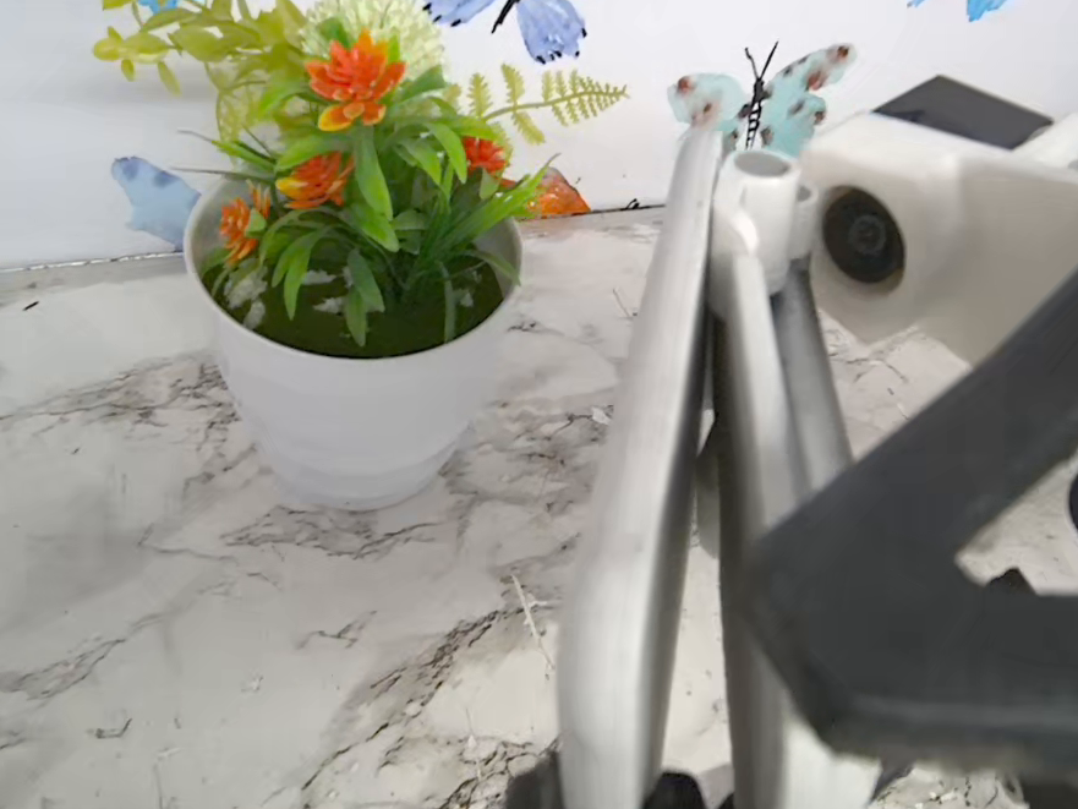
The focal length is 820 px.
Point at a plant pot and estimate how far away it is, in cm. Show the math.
Pixel: (357, 426)
Opposite edges: (214, 322), (472, 417)
Size in pixels = sqrt((472 - 214)**2 + (417 - 322)**2) = 275 px
Physical size ~ 10.5 cm
Depth = focal length * physical size / size in pixels = 820 * 10.5 / 275 = 31.3 cm
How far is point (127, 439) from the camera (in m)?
0.376
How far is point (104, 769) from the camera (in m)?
0.290
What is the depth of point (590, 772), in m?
0.079
